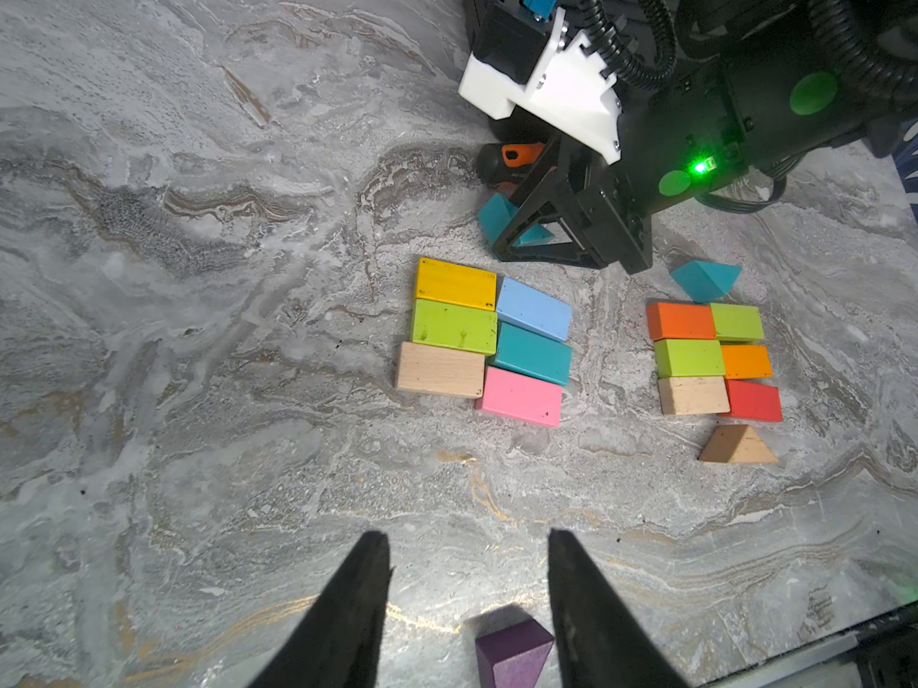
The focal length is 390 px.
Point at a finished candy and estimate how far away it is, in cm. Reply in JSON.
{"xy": [713, 364], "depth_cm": 34.0}
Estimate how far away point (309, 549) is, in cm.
23.0
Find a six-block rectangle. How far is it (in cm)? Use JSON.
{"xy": [482, 340], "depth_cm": 28.1}
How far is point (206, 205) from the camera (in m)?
0.26
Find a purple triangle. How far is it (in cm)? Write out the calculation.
Position in the image: (512, 666)
Edge pixels: (478, 659), (547, 659)
Apparent size = 547 - 478 = 69 px
Physical size ≈ 4.1 cm
Distance from the camera = focal length × physical size / apparent size = 390 × 4.1 / 69 = 23.2 cm
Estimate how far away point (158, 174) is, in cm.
25.4
